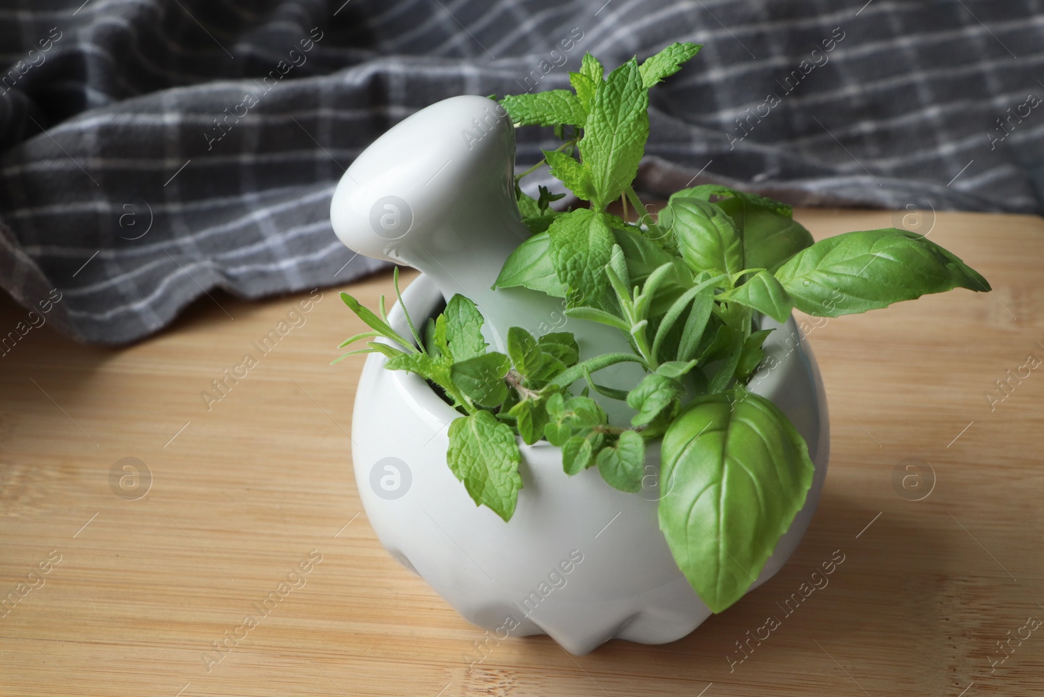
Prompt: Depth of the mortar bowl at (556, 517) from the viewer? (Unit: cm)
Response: Its depth is about 32.3 centimetres.

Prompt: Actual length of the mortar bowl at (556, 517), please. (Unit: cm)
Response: That's around 10.6 centimetres.

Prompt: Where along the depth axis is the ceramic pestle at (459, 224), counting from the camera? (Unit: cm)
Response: About 34.1 centimetres.

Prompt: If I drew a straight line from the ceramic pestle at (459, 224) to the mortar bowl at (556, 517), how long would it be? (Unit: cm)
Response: Estimated: 7.4 centimetres.

